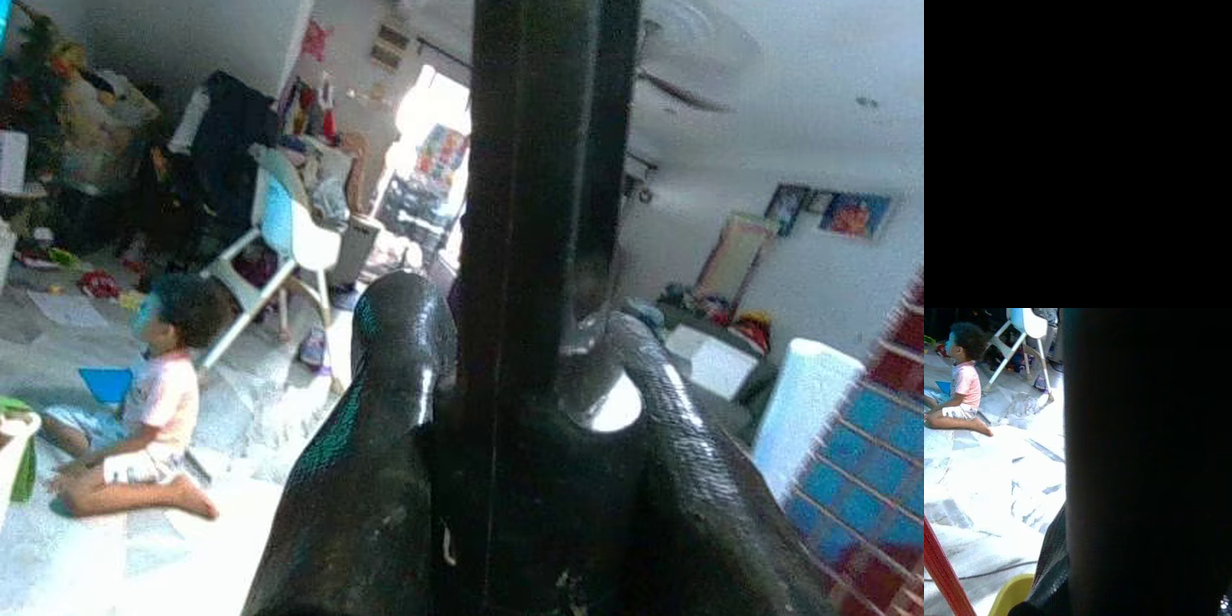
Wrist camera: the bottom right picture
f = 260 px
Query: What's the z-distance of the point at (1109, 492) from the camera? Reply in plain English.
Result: The distance from the camera to the point at (1109, 492) comes out to 6.3 cm.
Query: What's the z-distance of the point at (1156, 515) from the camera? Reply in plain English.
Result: The distance from the camera to the point at (1156, 515) comes out to 6.1 cm.
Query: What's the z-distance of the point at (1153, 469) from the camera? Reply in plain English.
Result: The distance from the camera to the point at (1153, 469) comes out to 6.0 cm.
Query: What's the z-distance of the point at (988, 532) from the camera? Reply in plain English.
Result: The distance from the camera to the point at (988, 532) comes out to 103.9 cm.
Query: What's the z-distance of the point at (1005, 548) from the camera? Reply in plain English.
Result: The distance from the camera to the point at (1005, 548) comes out to 100.1 cm.
